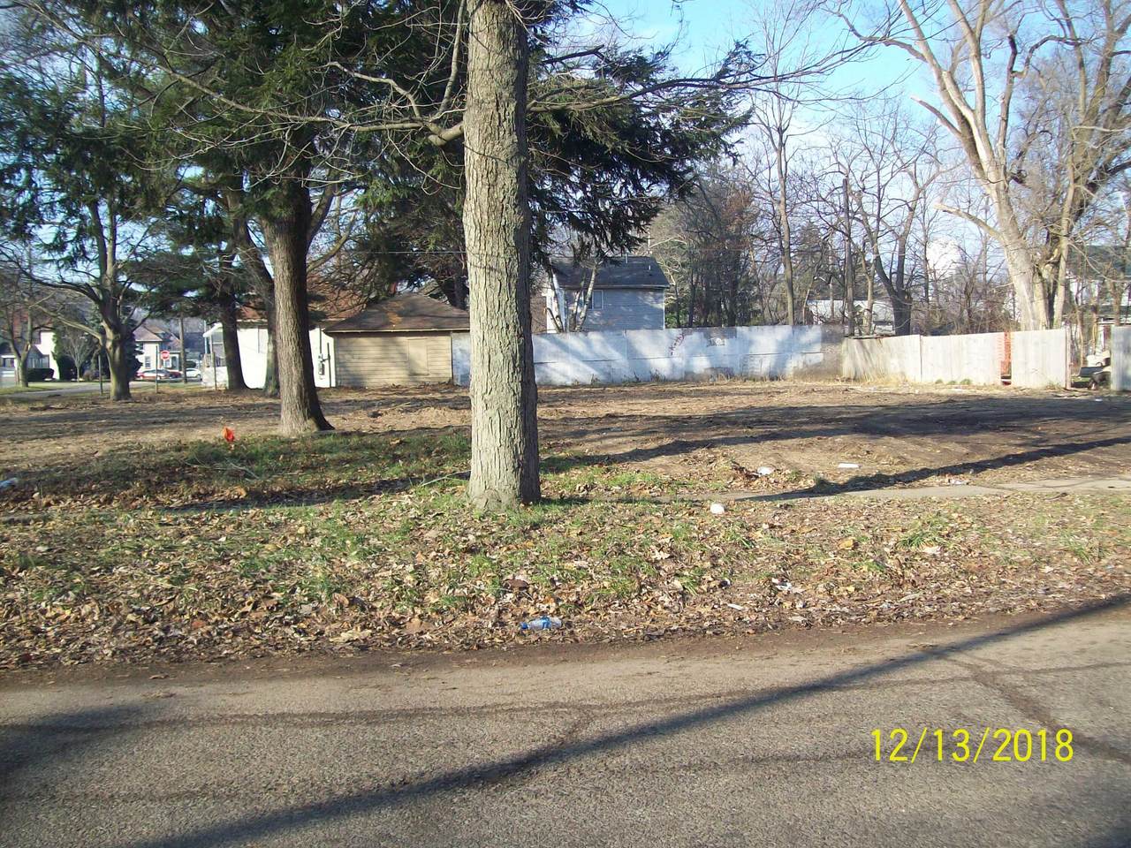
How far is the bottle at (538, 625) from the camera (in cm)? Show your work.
Edge pixels: (519, 625), (561, 622)
Physical size ≈ 20.8 cm
Size in pixels = √((561 - 519)² + (625 - 622)²) = 42 px
Focal length ≈ 1180 px
Depth = focal length × physical size / size in pixels = 1180 × 20.8 / 42 = 584.4 cm
